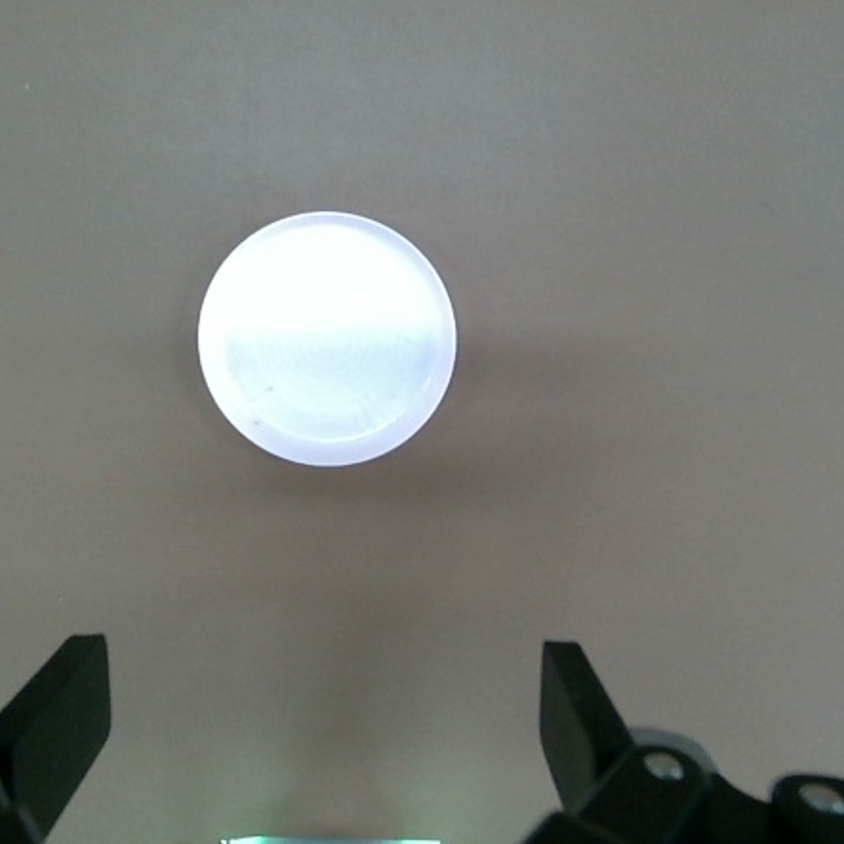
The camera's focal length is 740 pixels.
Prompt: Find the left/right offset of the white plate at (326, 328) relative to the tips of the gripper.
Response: 1.0 in to the left.

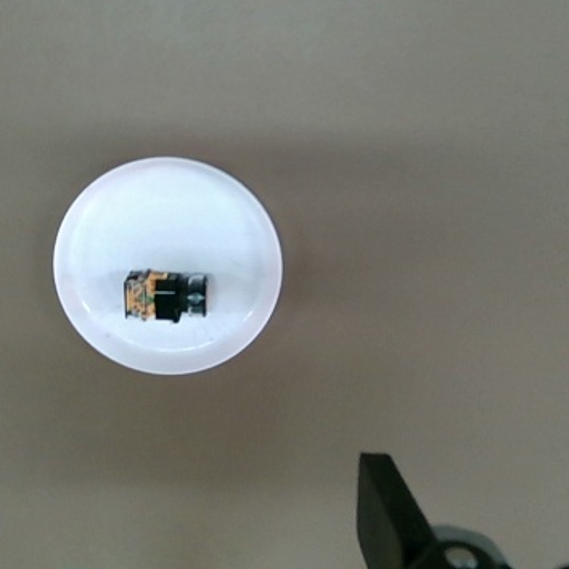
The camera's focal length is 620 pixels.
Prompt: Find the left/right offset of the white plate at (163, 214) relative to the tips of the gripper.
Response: 1.4 in to the left.

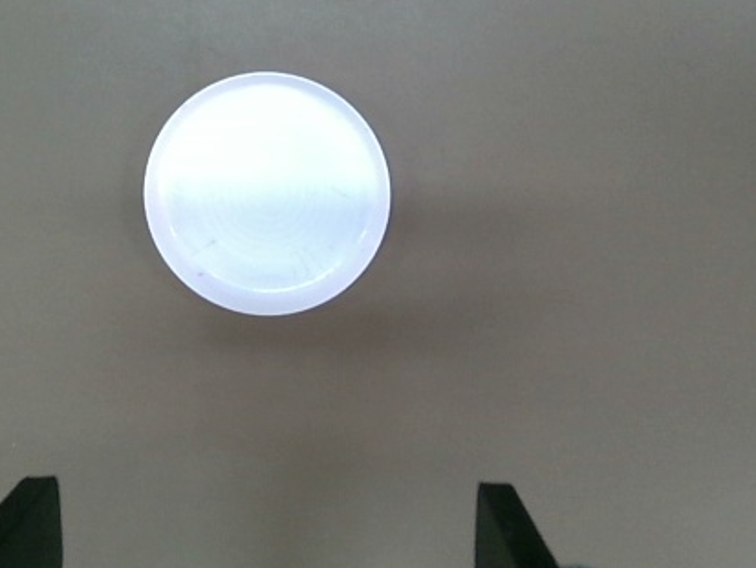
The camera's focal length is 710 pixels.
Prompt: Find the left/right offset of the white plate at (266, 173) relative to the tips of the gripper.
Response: 1.1 in to the left.

